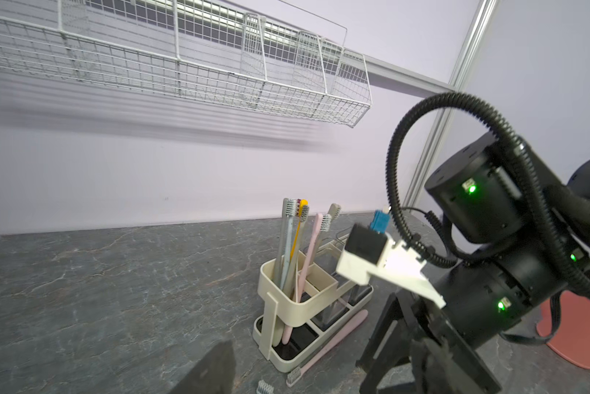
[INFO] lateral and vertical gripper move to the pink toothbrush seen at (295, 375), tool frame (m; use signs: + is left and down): (0.030, 0.222)
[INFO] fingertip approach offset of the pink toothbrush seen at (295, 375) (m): 0.131
